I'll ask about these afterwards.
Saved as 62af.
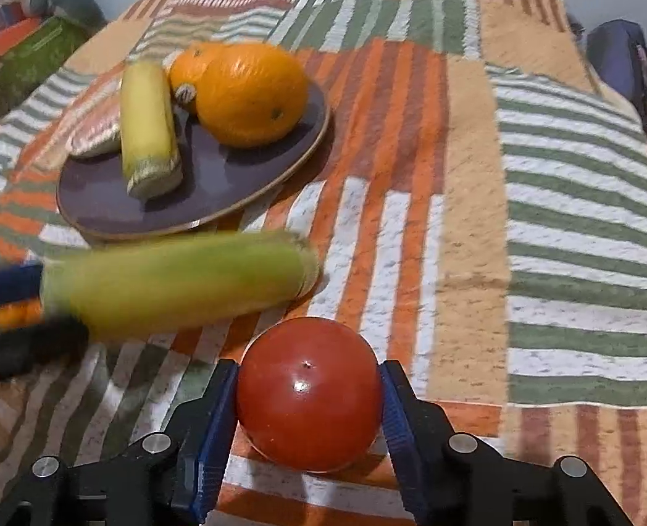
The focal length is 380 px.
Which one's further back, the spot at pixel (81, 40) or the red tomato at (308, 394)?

the spot at pixel (81, 40)

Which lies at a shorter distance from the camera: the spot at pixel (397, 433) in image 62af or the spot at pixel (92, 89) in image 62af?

the spot at pixel (397, 433) in image 62af

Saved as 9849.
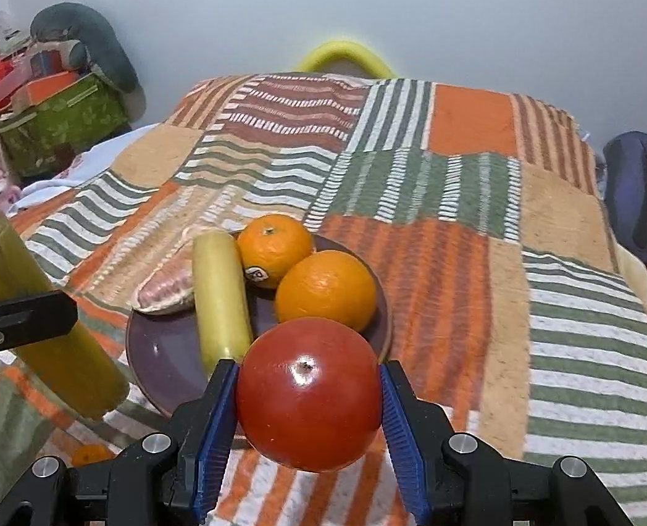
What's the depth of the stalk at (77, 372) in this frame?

14.3 cm

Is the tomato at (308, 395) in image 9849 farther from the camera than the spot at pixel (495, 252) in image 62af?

nope

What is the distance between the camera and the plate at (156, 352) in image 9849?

25.1 cm

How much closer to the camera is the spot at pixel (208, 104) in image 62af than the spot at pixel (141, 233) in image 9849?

16.5 cm

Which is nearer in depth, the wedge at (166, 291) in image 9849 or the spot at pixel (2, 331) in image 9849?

the spot at pixel (2, 331) in image 9849

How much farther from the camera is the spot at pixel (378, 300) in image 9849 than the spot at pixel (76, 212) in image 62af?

7.6 cm

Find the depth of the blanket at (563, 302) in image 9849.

26.5 cm

